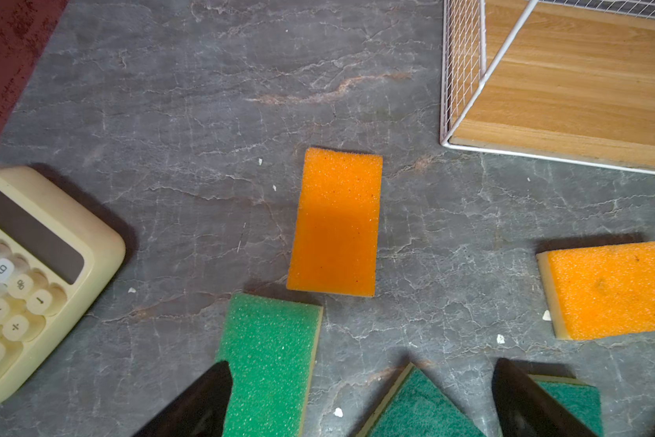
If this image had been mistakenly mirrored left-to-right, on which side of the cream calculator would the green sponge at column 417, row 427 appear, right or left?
Left.
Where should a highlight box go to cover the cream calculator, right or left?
Left.
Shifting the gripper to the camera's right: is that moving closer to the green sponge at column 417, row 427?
Yes.
